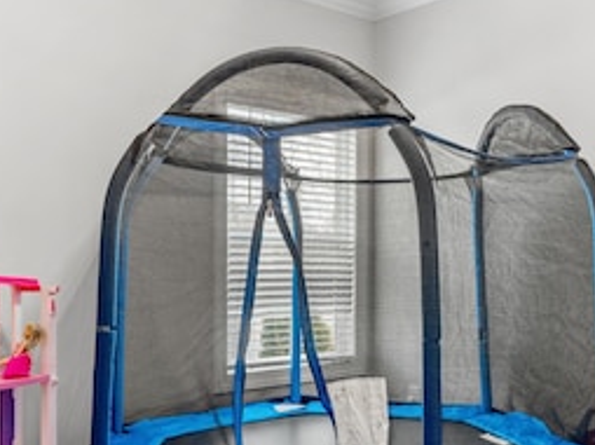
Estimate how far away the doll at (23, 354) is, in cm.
300.7
